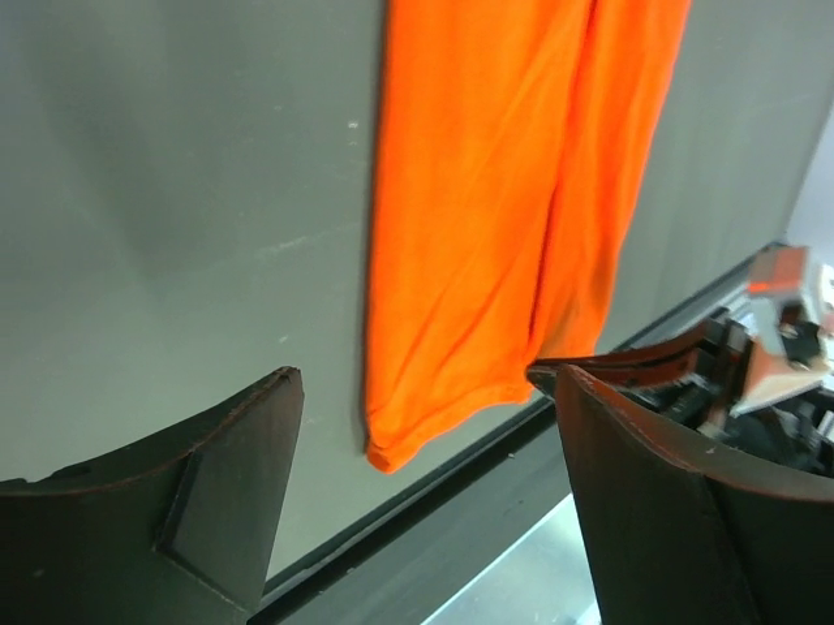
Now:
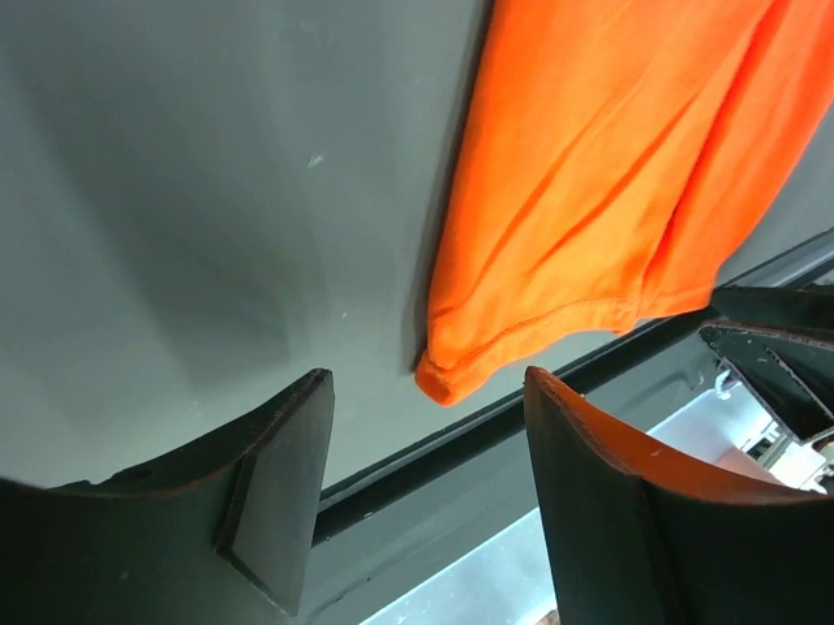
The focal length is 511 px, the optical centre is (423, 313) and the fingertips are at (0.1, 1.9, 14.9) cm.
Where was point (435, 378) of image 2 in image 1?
[378, 455]
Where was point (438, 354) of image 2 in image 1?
[377, 438]
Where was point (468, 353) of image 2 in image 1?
[399, 435]
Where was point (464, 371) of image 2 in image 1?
[398, 447]
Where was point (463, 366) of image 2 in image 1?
[396, 444]
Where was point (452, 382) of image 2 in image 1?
[390, 456]
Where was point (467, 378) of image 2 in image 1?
[401, 452]
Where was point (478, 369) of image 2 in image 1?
[409, 444]
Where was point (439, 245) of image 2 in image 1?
[367, 367]
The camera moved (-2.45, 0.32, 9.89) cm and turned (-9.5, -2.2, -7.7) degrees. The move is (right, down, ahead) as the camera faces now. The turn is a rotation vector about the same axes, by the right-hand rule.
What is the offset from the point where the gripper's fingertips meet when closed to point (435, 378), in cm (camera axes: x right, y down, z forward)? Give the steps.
Same point in image 1: (378, 455)
Lens distortion: small
Without the rotation = (378, 455) rotated by (9.5, 2.2, 7.7) degrees = (386, 361)
Parallax in x = 386 − 435 = -49 px
Pixels from centre = 386 − 423 = -37 px
Depth = (focal length × move right − pixels from centre × move ahead) ÷ parallax = (511 × (-2.45) − (-37) × 9.89) ÷ (-49) = (-1251.95 − (-365.93)) ÷ (-49) = -886.02 ÷ (-49) = 18.1 cm
Right of the camera = (x − centre x) × depth ÷ focal length = (435 − 423) × 18.1 ÷ 511 = 0.4 cm
Down from the camera = (y − centre y) × depth ÷ focal length = (378 − 313) × 18.1 ÷ 511 = 2.3 cm
From the fingertips = (right, down, depth) − fingertips = (0.4, 2.3, 18.1) − (0.1, 1.9, 14.9) = (0.3, 0.4, 3.2) cm
Between the fingers? no
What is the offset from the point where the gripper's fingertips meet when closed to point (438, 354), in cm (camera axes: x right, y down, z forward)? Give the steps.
Same point in image 1: (377, 438)
Lens distortion: small
Without the rotation = (377, 438) rotated by (9.5, 2.2, 7.7) degrees = (387, 345)
Parallax in x = 387 − 438 = -51 px
Pixels from centre = 387 − 423 = -36 px
Depth = (focal length × move right − pixels from centre × move ahead) ÷ parallax = (511 × (-2.45) − (-36) × 9.89) ÷ (-51) = (-1251.95 − (-356.04)) ÷ (-51) = -895.91 ÷ (-51) = 17.6 cm
Right of the camera = (x − centre x) × depth ÷ focal length = (438 − 423) × 17.6 ÷ 511 = 0.5 cm
Down from the camera = (y − centre y) × depth ÷ focal length = (354 − 313) × 17.6 ÷ 511 = 1.4 cm
From the fingertips = (right, down, depth) − fingertips = (0.5, 1.4, 17.6) − (0.1, 1.9, 14.9) = (0.4, -0.5, 2.7) cm
Between the fingers? no
